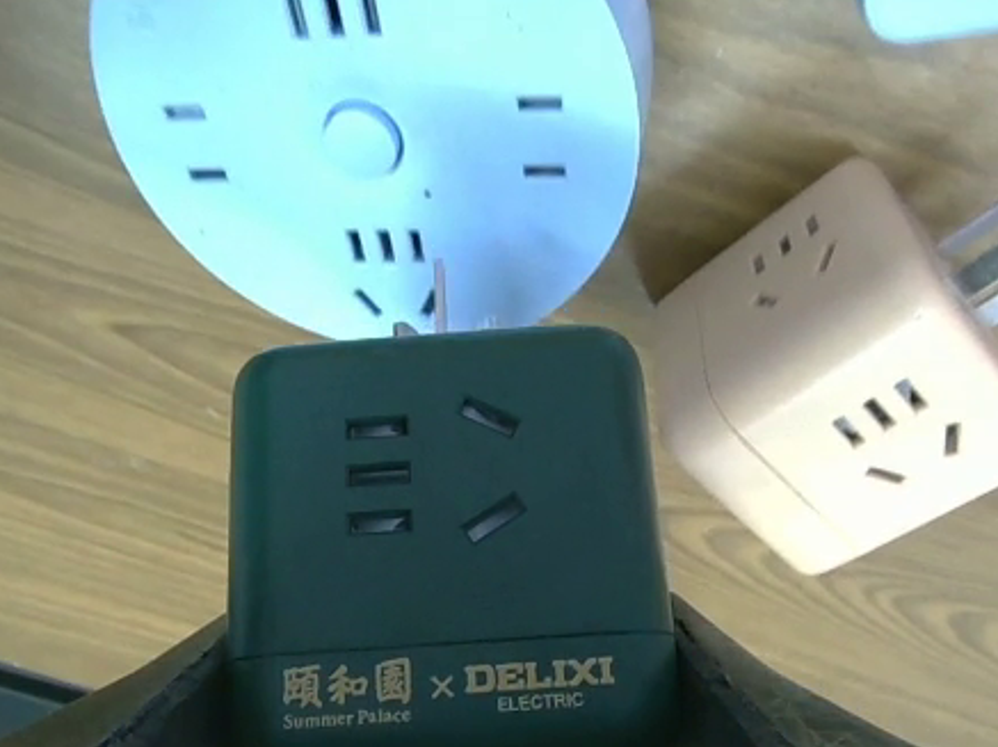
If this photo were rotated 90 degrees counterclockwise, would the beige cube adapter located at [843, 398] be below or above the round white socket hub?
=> above
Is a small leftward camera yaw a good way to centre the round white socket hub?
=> yes
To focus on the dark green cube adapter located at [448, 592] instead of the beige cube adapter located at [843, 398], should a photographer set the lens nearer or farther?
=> nearer
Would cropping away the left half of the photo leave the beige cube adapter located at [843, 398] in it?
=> yes
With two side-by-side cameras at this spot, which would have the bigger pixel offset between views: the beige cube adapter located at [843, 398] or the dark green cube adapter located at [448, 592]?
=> the dark green cube adapter
